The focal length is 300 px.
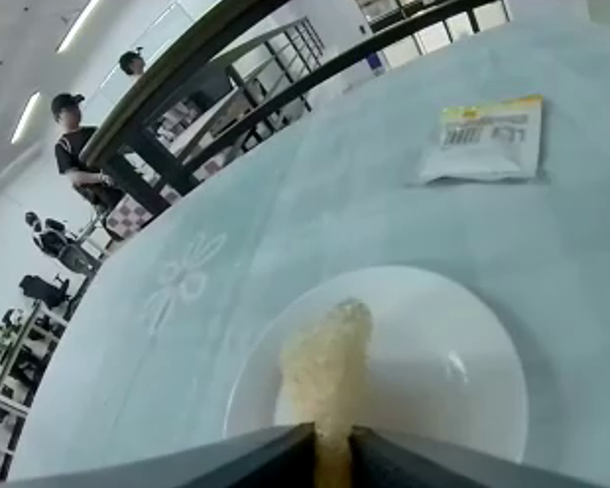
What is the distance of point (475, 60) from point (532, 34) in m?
0.10

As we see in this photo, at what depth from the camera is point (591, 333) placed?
8.6 centimetres

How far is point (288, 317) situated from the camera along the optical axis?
0.611 feet

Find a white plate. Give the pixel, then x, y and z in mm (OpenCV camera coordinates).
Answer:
[457, 357], at (67, 49, 113)

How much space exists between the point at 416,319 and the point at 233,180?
430 mm

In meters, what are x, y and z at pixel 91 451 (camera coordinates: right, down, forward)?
(-0.247, 0.220, 0.249)

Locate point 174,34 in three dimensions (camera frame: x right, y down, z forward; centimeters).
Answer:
(-209.0, -329.7, 409.2)

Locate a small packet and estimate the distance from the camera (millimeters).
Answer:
(483, 136), 200 millimeters

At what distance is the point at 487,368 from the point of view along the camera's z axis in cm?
10.0

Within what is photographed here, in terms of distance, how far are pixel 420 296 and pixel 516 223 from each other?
0.236 ft

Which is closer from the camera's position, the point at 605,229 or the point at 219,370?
the point at 605,229

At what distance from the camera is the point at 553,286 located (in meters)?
0.11

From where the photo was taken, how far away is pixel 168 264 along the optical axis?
1.402 ft

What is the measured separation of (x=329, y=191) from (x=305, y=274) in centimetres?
9.9

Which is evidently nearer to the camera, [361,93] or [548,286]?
[548,286]

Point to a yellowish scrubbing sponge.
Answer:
[321,357]

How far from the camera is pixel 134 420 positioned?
0.775ft

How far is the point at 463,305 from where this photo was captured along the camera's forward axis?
0.12 metres

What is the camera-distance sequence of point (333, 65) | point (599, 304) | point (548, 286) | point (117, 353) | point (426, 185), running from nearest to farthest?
point (599, 304), point (548, 286), point (426, 185), point (117, 353), point (333, 65)

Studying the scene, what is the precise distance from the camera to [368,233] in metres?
0.21
